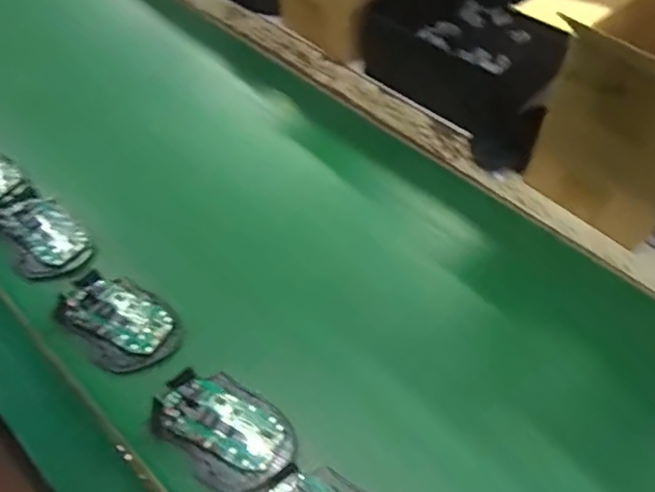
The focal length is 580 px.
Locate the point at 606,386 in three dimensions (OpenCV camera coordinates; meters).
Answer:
(0.243, 0.122, 0.491)

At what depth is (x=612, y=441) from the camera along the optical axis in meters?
0.47

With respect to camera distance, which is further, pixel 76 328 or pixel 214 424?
pixel 76 328

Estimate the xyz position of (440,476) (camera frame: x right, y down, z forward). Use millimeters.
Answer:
(104, 212, 523)

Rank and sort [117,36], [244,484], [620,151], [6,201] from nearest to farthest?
[244,484]
[620,151]
[6,201]
[117,36]

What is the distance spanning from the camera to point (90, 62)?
0.77m

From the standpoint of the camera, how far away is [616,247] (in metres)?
0.54

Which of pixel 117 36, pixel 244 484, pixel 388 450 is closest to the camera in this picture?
pixel 244 484

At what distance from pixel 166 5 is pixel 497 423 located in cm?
68.7

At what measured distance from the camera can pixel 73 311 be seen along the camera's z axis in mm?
532

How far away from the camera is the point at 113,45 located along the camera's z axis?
781 mm

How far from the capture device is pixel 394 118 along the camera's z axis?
669 mm

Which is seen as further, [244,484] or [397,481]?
[397,481]

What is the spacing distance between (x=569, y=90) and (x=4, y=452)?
3.868 ft

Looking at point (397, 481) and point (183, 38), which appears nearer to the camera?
point (397, 481)

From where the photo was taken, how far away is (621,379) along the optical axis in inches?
19.10

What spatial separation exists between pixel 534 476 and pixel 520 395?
0.235 feet

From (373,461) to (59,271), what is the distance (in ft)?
1.17

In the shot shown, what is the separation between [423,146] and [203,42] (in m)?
0.35

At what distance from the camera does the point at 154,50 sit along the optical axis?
78.1 cm

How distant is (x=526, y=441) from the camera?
0.51 m

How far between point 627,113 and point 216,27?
53.8 centimetres

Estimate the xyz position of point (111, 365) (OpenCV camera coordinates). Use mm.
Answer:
(-189, 105, 514)
